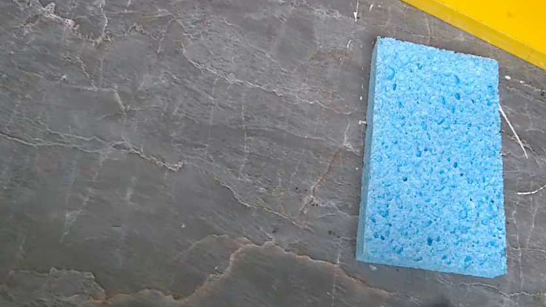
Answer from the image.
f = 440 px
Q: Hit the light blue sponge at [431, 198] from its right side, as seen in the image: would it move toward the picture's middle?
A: yes
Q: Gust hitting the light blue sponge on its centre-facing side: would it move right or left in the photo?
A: right
